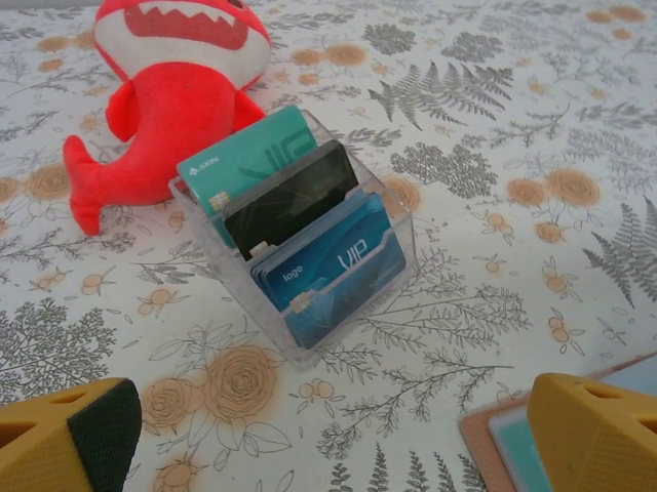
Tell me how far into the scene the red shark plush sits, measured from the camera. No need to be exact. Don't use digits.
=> eleven inches
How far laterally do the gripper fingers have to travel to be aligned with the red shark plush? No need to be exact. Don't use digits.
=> four inches left
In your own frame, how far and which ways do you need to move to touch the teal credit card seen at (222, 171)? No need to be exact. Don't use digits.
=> two inches left, then zero inches up, then six inches forward
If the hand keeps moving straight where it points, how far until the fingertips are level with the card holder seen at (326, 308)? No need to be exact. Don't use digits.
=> five inches
